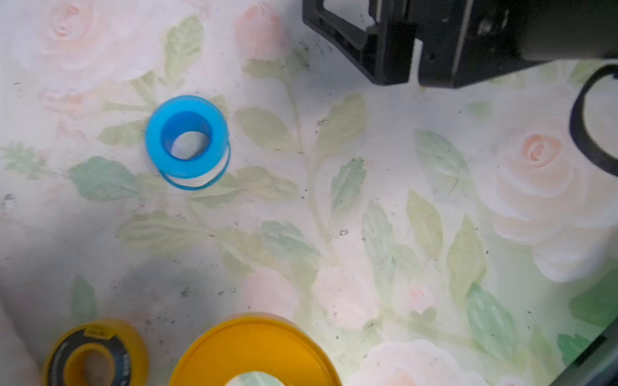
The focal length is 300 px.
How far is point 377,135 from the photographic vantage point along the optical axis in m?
0.23

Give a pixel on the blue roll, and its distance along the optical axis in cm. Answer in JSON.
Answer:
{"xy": [188, 141], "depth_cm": 20.4}

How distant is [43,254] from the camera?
0.16m

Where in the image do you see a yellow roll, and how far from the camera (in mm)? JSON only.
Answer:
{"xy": [256, 358], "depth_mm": 84}

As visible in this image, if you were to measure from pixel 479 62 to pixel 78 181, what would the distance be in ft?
0.74

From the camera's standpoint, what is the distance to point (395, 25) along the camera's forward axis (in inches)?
4.60

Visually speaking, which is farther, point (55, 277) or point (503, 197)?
point (503, 197)

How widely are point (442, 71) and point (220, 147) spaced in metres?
0.12

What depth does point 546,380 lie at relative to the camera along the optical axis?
21.1 cm

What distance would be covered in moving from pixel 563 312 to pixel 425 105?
0.526 feet

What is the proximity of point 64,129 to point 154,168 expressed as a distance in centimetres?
7.1

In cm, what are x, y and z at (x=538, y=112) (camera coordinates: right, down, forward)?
(16.6, -5.3, 26.6)

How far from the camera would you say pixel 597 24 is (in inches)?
3.86

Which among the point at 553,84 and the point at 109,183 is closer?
the point at 109,183

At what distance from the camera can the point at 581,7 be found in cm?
9.8

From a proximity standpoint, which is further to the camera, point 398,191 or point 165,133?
point 398,191

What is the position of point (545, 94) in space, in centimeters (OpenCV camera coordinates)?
(17.3, -6.7, 27.2)

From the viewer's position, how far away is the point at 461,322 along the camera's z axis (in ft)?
0.69

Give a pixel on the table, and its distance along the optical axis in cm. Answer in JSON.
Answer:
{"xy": [391, 220], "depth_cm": 21.9}

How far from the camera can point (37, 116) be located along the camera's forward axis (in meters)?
0.19

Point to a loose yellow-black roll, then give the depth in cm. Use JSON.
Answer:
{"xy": [96, 373], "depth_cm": 15.3}
